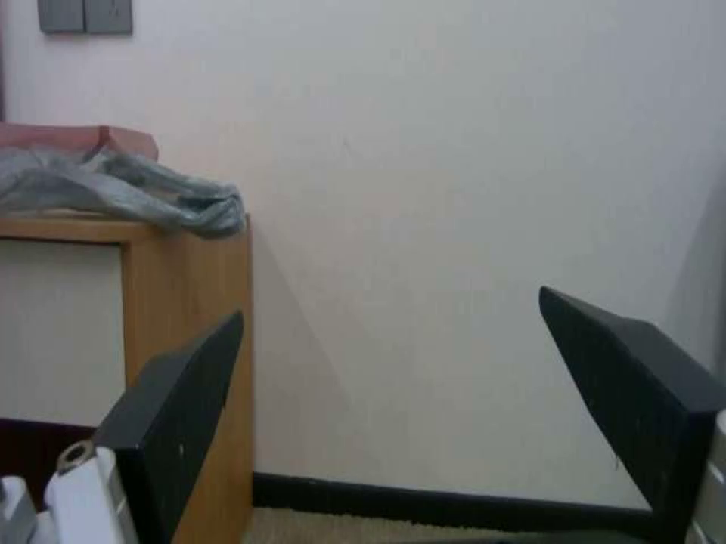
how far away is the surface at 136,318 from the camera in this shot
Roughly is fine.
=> 38cm
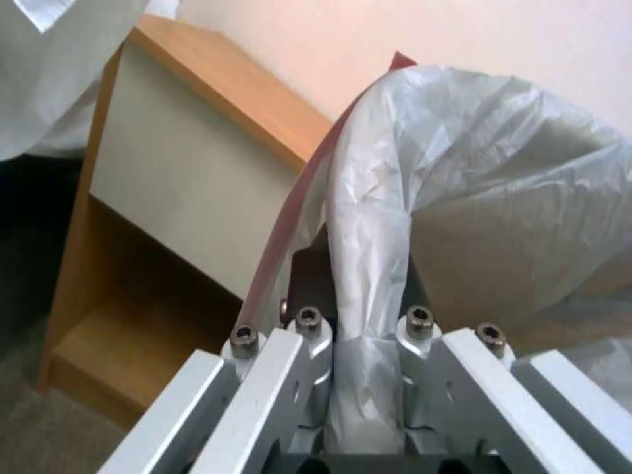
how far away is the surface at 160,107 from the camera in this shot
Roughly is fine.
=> 34cm
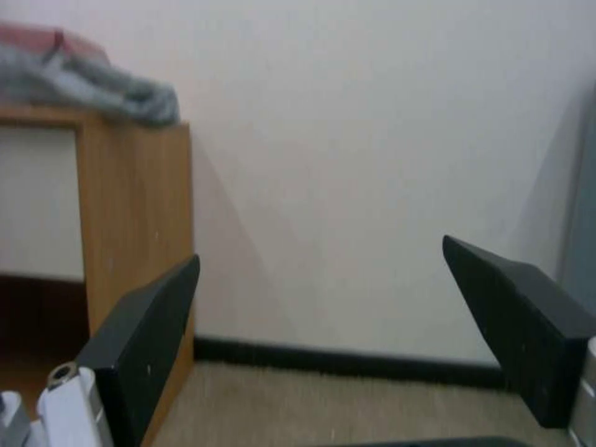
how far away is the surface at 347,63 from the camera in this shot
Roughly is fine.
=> 61cm
